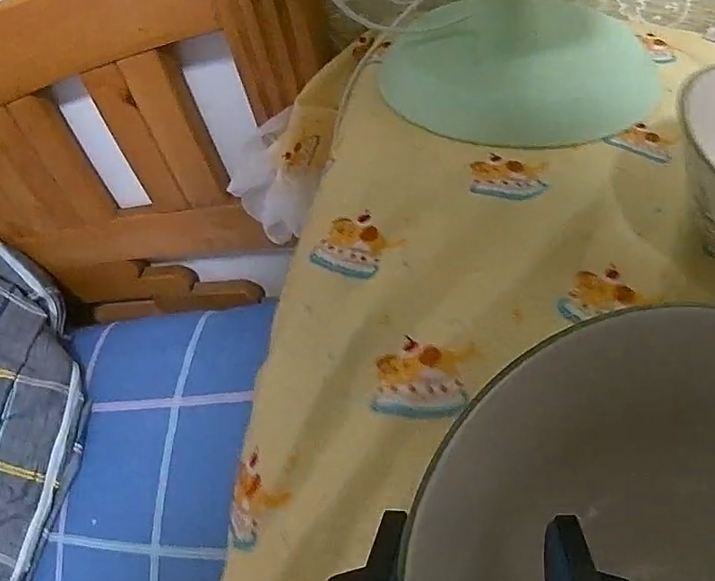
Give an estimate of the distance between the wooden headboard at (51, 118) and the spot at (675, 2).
22.8 inches.
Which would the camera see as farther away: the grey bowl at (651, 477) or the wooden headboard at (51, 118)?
The wooden headboard.
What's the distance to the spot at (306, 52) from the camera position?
15.7 inches.
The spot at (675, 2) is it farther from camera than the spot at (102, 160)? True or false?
False.
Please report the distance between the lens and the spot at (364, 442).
7.3 inches.
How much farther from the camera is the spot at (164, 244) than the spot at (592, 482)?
20.5 inches.
